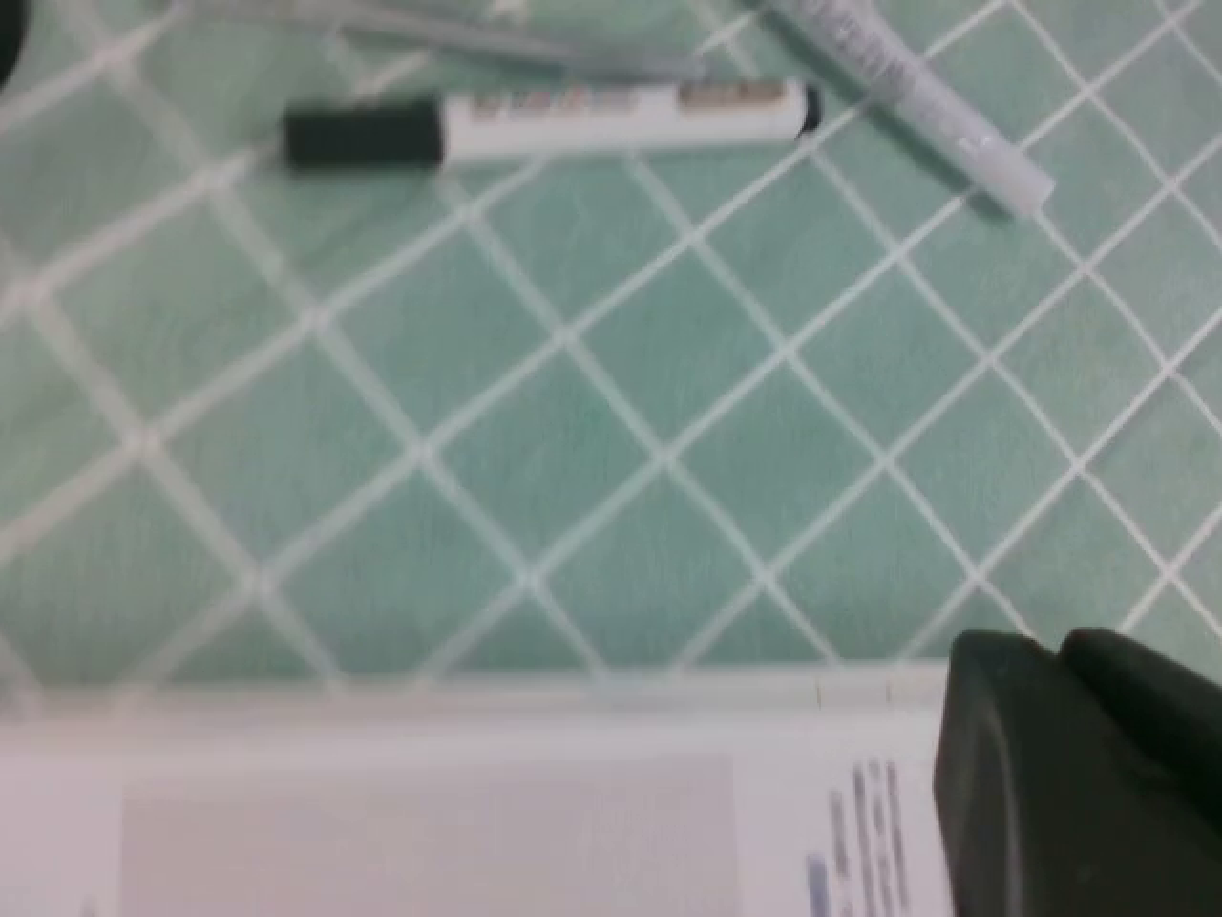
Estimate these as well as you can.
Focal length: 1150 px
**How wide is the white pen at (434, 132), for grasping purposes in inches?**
about 0.6 in

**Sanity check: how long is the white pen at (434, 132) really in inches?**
about 5.4 in

